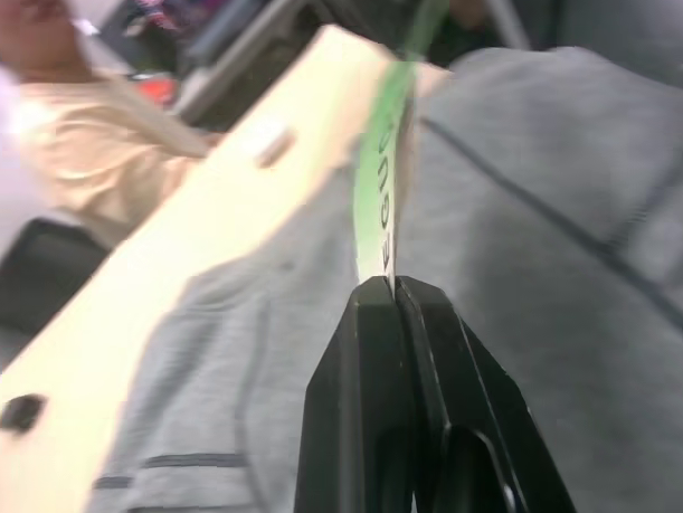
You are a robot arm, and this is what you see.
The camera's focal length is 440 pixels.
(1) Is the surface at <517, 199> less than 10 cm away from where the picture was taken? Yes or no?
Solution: no
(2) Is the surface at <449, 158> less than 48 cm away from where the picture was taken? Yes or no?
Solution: yes
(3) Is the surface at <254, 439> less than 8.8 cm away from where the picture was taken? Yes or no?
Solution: no
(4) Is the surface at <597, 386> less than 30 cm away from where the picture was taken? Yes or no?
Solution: yes
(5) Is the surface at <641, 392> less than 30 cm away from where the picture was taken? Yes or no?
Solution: yes
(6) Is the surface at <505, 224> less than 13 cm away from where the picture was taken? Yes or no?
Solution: no
